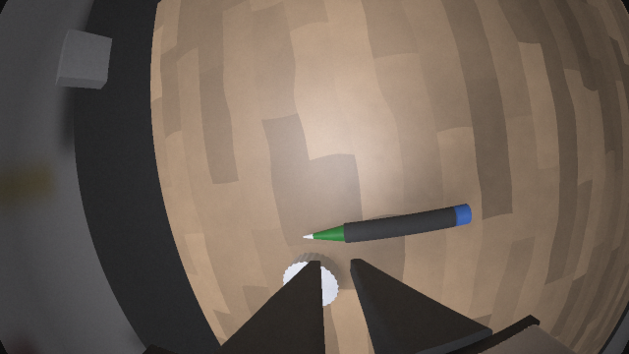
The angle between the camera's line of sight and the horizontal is 73 deg.
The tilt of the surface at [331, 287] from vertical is 89 deg.
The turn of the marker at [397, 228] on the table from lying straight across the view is 11 deg.
